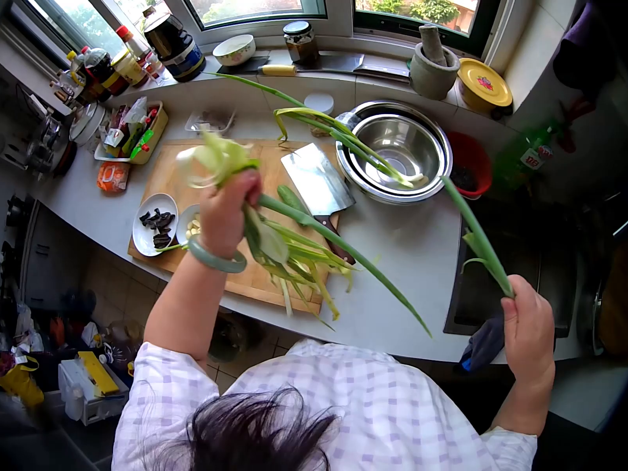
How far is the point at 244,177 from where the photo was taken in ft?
0.710

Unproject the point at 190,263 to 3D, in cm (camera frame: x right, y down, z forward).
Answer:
(-13.6, 3.2, 24.0)

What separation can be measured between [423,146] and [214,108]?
65.2 centimetres

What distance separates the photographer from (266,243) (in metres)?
0.262

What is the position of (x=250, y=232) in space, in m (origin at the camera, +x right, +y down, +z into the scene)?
(-0.072, -0.003, 0.270)

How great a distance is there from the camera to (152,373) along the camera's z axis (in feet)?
0.618

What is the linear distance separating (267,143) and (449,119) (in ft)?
1.525

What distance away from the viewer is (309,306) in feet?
1.616

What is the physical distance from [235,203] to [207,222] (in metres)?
0.035

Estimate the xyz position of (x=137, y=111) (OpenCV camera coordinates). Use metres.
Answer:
(-0.578, -0.412, 0.561)

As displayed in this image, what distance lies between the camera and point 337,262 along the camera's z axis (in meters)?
0.354

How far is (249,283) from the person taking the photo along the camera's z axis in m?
0.517

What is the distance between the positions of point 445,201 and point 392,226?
0.490ft

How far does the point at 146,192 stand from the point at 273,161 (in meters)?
0.421

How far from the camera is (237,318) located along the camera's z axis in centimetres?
113.8

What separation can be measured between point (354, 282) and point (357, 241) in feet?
0.306

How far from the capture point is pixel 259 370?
0.287 meters

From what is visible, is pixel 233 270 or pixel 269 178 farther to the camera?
pixel 269 178

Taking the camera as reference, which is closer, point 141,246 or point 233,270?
point 233,270

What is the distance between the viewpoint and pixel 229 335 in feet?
3.565
